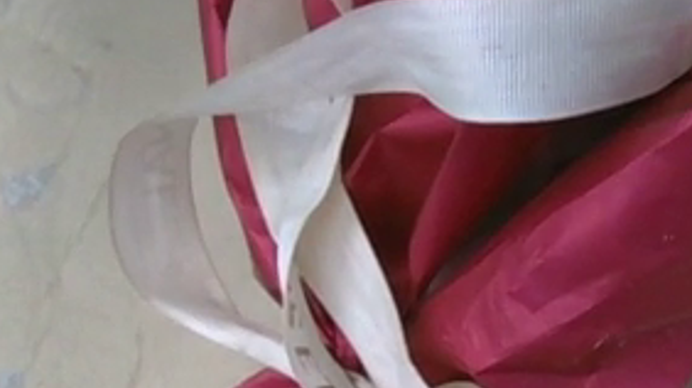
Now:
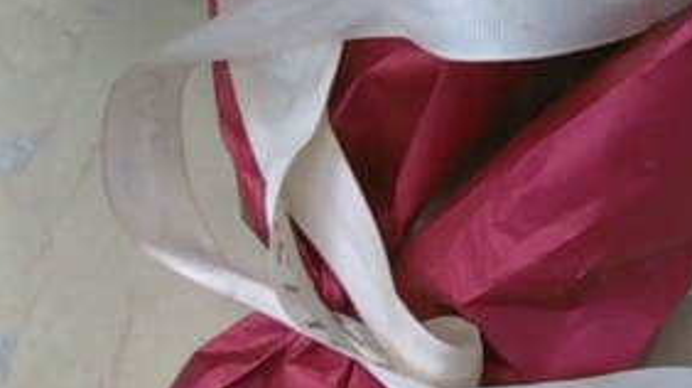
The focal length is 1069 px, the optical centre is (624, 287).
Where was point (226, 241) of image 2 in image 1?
[238, 294]
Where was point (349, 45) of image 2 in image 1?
[361, 100]
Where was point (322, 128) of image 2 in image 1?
[335, 188]
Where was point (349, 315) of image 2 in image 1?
[362, 376]
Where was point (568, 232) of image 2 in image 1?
[584, 303]
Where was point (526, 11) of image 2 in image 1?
[542, 72]
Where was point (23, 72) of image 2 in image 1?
[30, 107]
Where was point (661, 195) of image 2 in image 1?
[687, 270]
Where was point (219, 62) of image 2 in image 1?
[226, 116]
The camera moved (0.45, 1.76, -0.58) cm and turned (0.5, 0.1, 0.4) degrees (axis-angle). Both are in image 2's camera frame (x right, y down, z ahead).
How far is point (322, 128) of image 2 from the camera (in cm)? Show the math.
Same point in image 1: (335, 188)
Lens distortion: small
Corrected for the turn = (335, 188) rotated by (-0.5, -0.1, -0.4) degrees = (333, 199)
Shift in y = 199 − 128 = 71 px
Pixels from centre = 199 − 287 = -88 px
Depth = (focal length × move down − pixels from centre × move ahead) / shift = (1069 × 1.76 − (-88) × (-0.58)) / 71 = (1881.44 − 51.04) / 71 = 1830.4 / 71 = 25.8 cm
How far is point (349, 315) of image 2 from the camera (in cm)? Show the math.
Same point in image 1: (362, 376)
Lens distortion: small
Corrected for the turn = (362, 376) rotated by (-0.5, -0.1, -0.4) degrees = (360, 387)
Shift in y = 387 − 315 = 72 px
Pixels from centre = 387 − 287 = 100 px
Depth = (focal length × move down − pixels from centre × move ahead) / shift = (1069 × 1.76 − 100 × (-0.58)) / 72 = (1881.44 − (-58)) / 72 = 1939.44 / 72 = 26.9 cm
